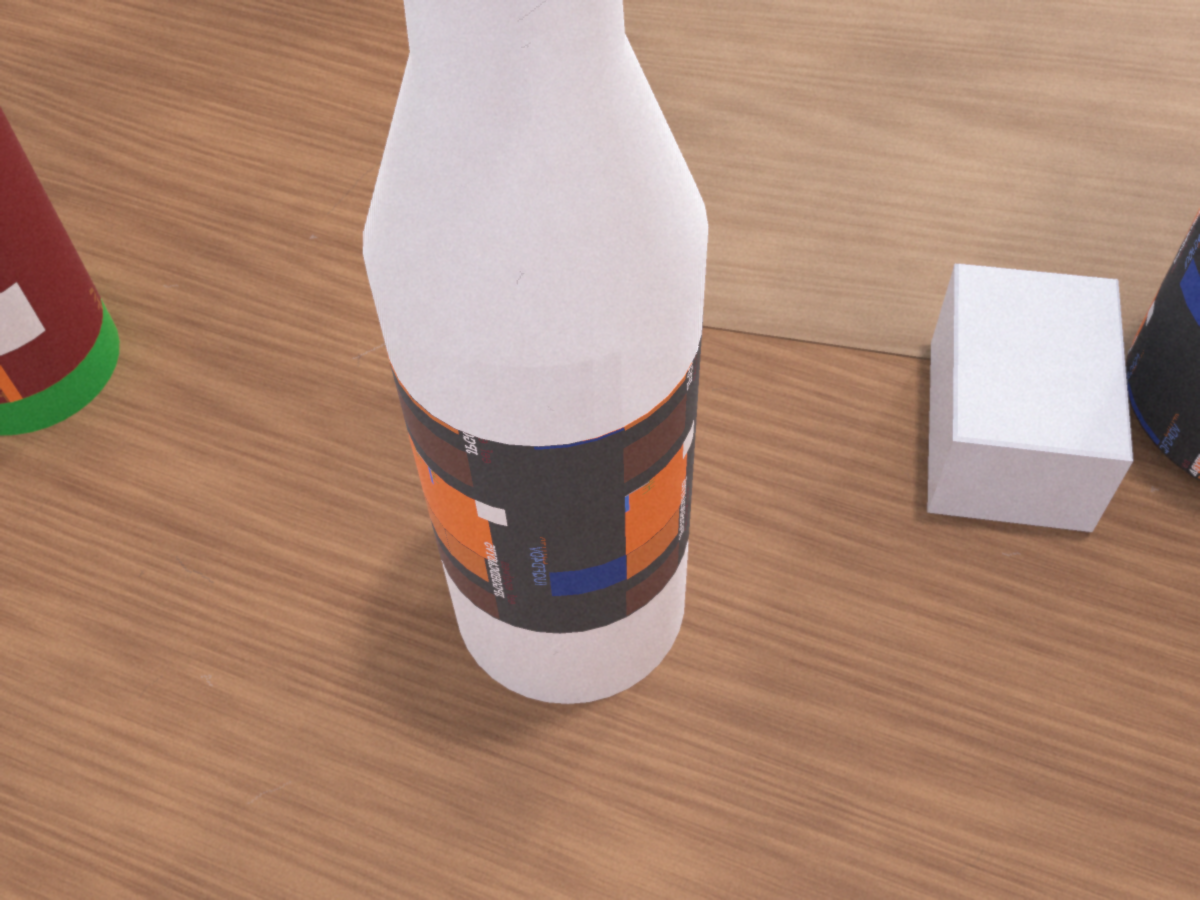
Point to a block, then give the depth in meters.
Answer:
(1028,398), 0.327 meters

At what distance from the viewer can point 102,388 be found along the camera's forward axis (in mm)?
383

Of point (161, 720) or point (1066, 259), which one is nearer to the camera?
point (161, 720)

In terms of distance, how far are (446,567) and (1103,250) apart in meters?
0.23

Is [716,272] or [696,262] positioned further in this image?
[716,272]

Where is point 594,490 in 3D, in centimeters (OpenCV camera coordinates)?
(-0.1, 0.8, 24.4)

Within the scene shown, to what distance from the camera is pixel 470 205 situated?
19.5 centimetres

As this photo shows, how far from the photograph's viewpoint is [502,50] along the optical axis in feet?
0.58

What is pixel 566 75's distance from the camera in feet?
0.59

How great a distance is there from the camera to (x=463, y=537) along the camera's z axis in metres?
0.27

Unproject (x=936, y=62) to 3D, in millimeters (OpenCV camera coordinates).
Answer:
(117, -134, 452)

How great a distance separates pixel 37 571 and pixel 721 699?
0.607ft

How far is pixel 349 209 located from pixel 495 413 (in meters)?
0.22

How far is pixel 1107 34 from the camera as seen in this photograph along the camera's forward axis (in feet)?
1.50

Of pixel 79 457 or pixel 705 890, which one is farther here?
pixel 79 457

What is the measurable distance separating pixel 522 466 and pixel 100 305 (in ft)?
0.65

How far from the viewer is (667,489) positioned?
262 mm

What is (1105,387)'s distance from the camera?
0.33 meters
